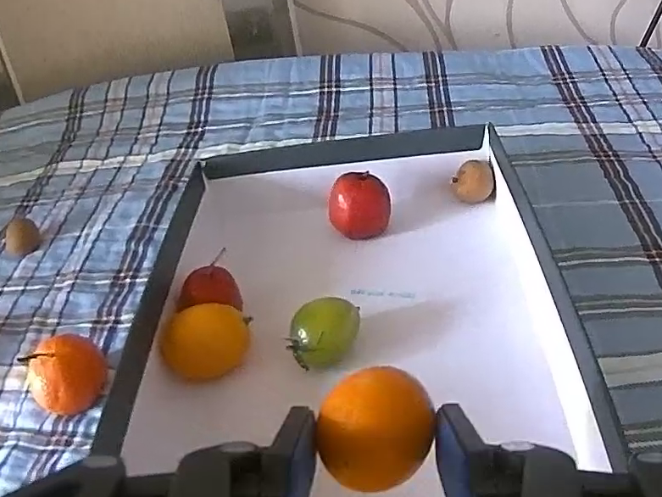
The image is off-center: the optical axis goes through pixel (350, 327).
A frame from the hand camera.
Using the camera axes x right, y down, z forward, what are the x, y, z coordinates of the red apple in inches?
(-0.2, -1.3, 12.8)
